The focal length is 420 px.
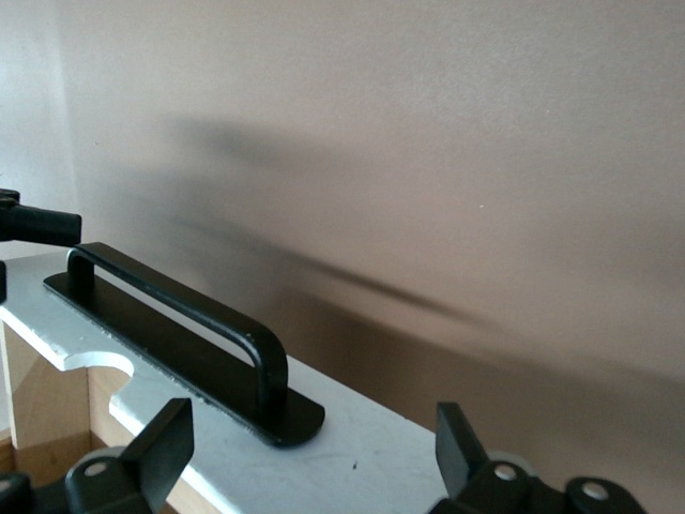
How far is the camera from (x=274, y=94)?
1.035ft

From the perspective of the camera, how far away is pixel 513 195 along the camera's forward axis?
0.24 m

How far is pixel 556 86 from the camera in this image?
213 millimetres

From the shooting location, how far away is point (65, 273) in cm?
25.4

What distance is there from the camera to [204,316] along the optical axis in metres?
0.18

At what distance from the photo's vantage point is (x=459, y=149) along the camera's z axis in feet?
0.81

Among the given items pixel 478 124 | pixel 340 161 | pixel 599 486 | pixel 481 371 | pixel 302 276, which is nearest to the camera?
pixel 599 486

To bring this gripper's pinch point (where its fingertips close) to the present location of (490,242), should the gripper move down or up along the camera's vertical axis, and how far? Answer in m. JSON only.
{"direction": "up", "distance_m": 0.069}

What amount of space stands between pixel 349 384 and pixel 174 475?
8.57 inches

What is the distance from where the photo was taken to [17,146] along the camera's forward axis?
1.967ft

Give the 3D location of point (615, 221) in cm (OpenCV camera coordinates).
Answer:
(14.0, -1.9, 21.2)

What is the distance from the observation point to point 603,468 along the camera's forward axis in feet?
0.80

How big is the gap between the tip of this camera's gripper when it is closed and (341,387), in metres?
0.03

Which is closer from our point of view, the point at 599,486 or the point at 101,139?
the point at 599,486

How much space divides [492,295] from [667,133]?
0.12 metres

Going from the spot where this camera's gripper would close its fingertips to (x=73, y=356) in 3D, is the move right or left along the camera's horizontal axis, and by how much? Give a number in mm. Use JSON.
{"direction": "left", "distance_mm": 120}

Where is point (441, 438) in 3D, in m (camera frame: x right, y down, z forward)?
(0.032, 0.060, 0.138)

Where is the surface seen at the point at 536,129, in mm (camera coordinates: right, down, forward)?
(103, -70, 222)

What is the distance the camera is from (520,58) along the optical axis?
0.22 metres

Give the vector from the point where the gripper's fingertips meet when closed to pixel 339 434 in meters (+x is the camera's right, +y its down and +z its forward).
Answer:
(0.009, 0.011, 0.003)

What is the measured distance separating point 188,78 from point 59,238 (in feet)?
0.57

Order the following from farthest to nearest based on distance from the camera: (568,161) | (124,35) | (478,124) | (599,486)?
(124,35), (478,124), (568,161), (599,486)

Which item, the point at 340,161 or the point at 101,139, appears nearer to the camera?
the point at 340,161

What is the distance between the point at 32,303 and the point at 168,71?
244 mm

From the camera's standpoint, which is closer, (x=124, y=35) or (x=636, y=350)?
(x=636, y=350)

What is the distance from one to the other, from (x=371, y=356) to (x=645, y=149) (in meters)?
0.22

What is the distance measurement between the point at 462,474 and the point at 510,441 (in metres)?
0.19
